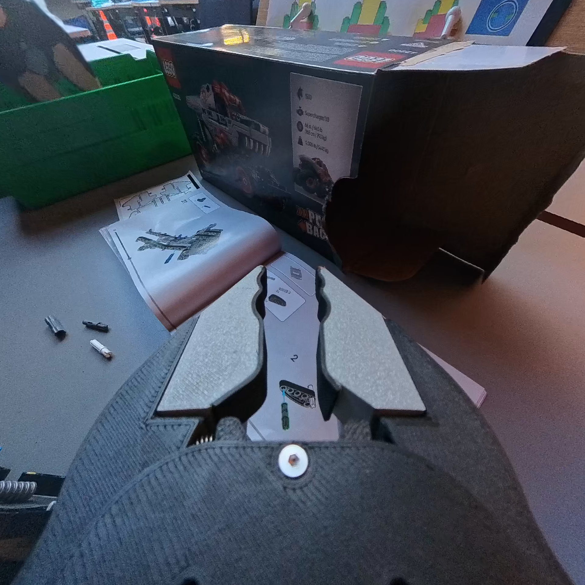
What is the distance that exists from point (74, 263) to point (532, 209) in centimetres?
40.5

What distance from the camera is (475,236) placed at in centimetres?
20.6

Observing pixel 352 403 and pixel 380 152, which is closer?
pixel 352 403

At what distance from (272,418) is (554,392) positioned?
0.590 ft

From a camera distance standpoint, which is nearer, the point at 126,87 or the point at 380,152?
the point at 380,152

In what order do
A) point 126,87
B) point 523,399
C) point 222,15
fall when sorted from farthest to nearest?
point 222,15
point 126,87
point 523,399

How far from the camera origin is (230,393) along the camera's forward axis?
0.218 ft

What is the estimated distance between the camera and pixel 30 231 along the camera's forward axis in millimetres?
304

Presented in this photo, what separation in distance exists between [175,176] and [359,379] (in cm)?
40.1

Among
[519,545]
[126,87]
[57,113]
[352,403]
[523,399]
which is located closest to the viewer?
[519,545]

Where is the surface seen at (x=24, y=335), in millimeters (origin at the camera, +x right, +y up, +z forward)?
(-231, -37, 211)

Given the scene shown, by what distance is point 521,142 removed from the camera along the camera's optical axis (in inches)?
5.98

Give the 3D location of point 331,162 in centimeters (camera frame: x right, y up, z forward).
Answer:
(2.7, 8.8, 16.6)

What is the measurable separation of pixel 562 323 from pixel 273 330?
0.715ft

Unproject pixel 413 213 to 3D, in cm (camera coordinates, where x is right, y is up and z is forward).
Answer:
(11.8, 7.7, 23.8)

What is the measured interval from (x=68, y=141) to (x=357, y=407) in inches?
17.24

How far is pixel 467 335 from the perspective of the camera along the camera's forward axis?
0.601ft

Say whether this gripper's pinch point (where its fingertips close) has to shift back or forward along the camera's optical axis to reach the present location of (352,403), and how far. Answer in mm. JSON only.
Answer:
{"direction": "back", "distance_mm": 86}

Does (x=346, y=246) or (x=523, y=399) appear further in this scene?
(x=346, y=246)

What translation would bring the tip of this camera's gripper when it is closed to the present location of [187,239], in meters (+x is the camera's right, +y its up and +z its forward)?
(-0.106, 0.040, 0.096)

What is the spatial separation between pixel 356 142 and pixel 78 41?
2871 mm

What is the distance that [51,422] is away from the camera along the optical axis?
0.166 m

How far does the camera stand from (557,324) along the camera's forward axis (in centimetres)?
18.3

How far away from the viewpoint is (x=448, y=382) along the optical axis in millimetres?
71

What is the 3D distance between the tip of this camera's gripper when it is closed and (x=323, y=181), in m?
0.077

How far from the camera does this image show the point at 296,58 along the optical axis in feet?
0.499

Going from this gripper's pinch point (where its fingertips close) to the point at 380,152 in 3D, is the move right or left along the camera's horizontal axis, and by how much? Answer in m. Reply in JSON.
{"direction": "right", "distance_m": 0.077}
